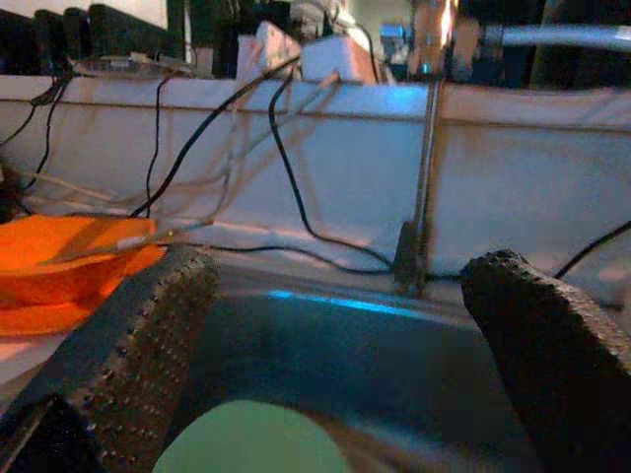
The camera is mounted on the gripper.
Between the surface at (x=51, y=313) and the surface at (x=94, y=455), which is at greater depth? Reply in plain English. Answer: Probably the surface at (x=51, y=313).
Let me know the depth of the surface at (x=485, y=205). (in centimetres) Reply in plain English. Answer: 45.1 centimeters or so.
In this image, is the surface at (x=41, y=194) over 40 centimeters away from the camera? Answer yes or no. Answer: Yes
The surface at (x=508, y=181) is how far from the camera, in centimetres? Reply in plain English. Answer: About 43.4 centimeters.
Given the surface at (x=106, y=166) and the surface at (x=442, y=286), return the one closer to the camera. Reply in plain English. Answer: That's the surface at (x=442, y=286).
Based on this photo, what's the distance between the surface at (x=485, y=205) and the surface at (x=106, y=166), in centimetres? Reply in plain English. Answer: Looks like 53.7 centimeters.
